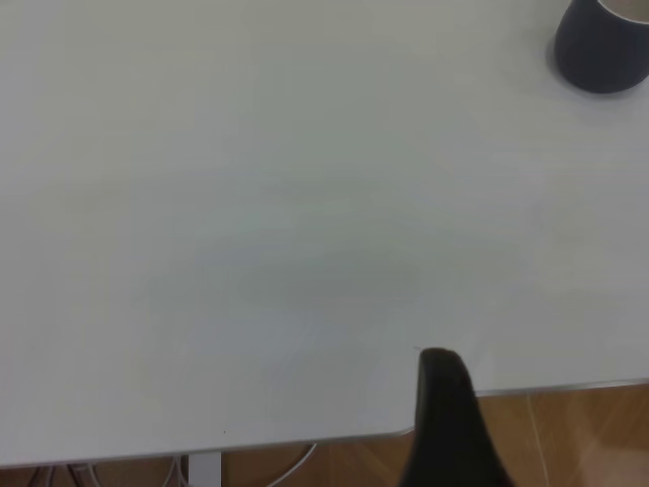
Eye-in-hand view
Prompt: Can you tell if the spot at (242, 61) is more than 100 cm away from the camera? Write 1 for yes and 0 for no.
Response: 0

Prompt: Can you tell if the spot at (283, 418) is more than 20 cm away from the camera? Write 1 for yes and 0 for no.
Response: 1

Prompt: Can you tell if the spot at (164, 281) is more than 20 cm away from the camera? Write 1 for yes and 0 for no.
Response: 1

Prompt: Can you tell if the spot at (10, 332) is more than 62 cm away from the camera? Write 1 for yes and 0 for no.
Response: 0

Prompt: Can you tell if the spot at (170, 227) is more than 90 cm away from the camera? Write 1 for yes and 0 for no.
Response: 0

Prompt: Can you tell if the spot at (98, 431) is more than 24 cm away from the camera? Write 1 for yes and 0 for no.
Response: 1

